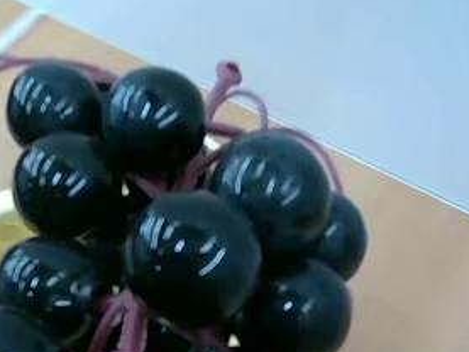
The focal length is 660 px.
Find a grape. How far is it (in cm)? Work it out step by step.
Location: (165, 283)
Edge pixels: (147, 207), (240, 308)
Span in the image = sqrt((240 - 147)^2 + (308 - 207)^2) = 137 px
True span: about 2.1 cm
Depth = focal length * true span / span in the image = 660 * 2.1 / 137 = 10.1 cm
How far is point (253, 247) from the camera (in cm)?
10.4
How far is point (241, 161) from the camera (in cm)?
11.0
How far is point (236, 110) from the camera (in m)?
0.40
